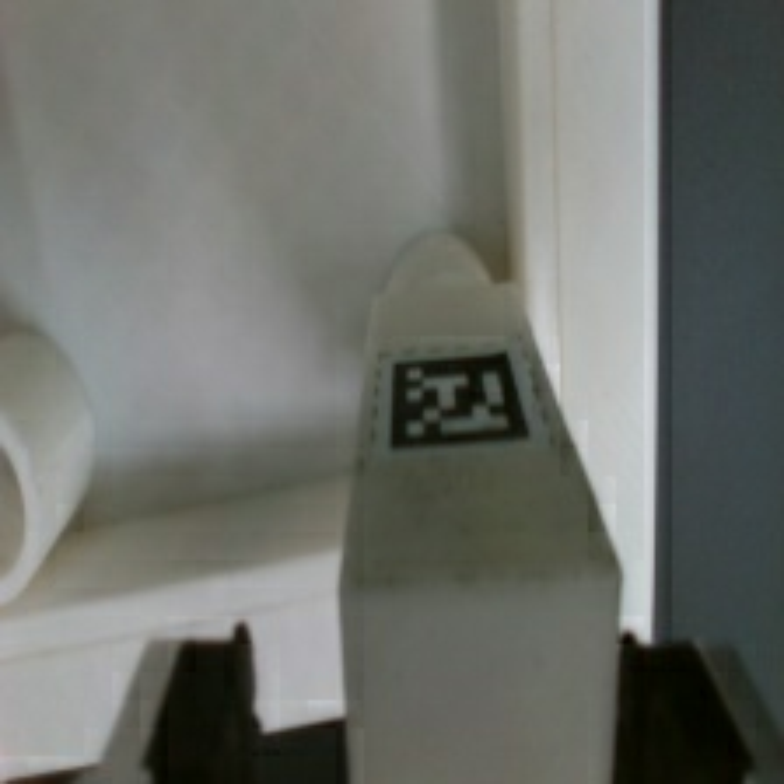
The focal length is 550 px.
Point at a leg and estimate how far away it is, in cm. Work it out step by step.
Pixel: (474, 561)
Edge pixels: (351, 509), (596, 509)
Span in the image = 596 − 351 = 245 px
Physical span ≈ 3.1 cm
Depth = focal length × physical span ÷ span in the image = 550 × 3.1 ÷ 245 = 7.0 cm
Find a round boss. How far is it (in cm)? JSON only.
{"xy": [29, 456], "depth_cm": 13.0}
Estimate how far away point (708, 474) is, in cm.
15.8
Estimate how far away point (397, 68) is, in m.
0.136
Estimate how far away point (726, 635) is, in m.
0.168
